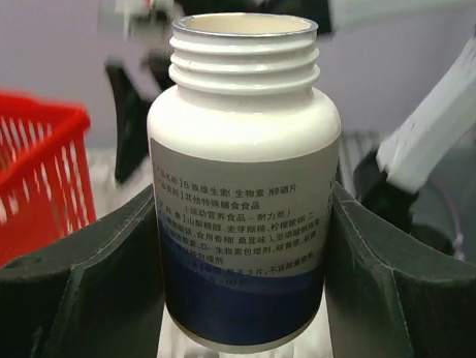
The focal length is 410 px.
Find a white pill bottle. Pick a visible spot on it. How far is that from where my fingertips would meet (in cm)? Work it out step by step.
Where the fingertips would meet: pixel (247, 187), depth ≈ 14.9 cm
White pill bottle: pixel (245, 133), depth ≈ 8.5 cm
Ahead = object depth − fingertip depth = 8.5 − 14.9 = -6.4 cm
Right of the fingertips ≈ 0.2 cm
Down from the fingertips ≈ -1.9 cm
Distance = √(ahead² + right² + down²) = √((-6.4)² + 0.2² + (-1.9)²) = 6.7 cm
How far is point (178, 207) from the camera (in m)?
0.095
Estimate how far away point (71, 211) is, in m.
0.514
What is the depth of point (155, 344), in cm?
11.8
